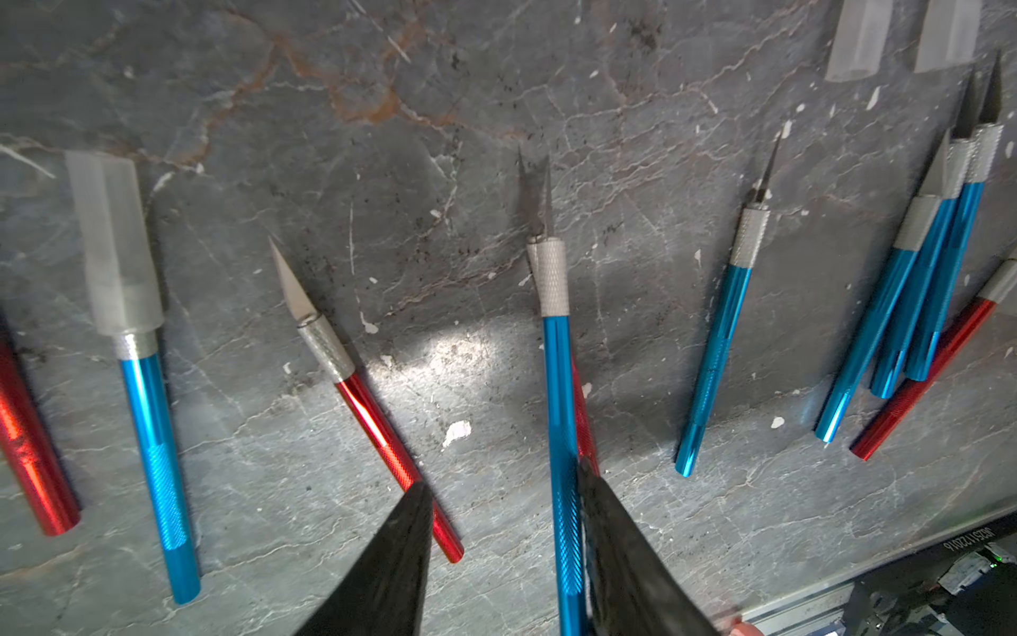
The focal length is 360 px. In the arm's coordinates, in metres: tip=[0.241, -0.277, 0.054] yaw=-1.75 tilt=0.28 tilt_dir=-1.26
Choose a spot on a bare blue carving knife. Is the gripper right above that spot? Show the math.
Bare blue carving knife: at (558, 413)
Spot straight below the gripper: (480, 410)
Error right in the image ~ 0.017 m
Error up in the image ~ 0.016 m
Image right, in the arm's axes = (cos(yaw), sin(yaw)) = (cos(-1.75), sin(-1.75)) = (-0.178, -0.984)
Image up, in the arm's axes = (-sin(yaw), cos(yaw)) = (0.984, -0.178)
Move = error right * image right + error up * image up = 0.017 * (-0.178, -0.984) + 0.016 * (0.984, -0.178) = (0.013, -0.020) m
Goal = tip + move = (0.241, -0.277) + (0.013, -0.020) = (0.254, -0.297) m
Distance to move = sqrt(0.013**2 + (-0.020)**2) = 0.024 m
Lined up (within 0.02 m)? 0.024 >= 0.02, so no
